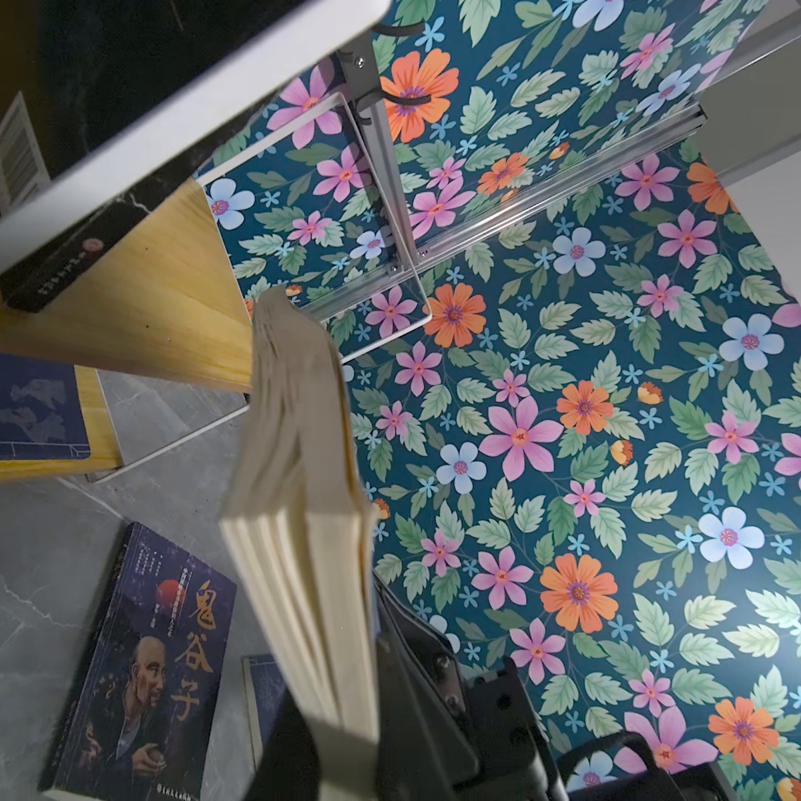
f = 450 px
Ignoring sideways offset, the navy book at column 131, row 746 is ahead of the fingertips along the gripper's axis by 146mm.
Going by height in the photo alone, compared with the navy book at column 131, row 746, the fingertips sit higher.
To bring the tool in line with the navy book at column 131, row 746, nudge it left.
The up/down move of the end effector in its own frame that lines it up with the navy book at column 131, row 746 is 300mm down.
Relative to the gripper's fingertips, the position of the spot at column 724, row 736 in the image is lower.
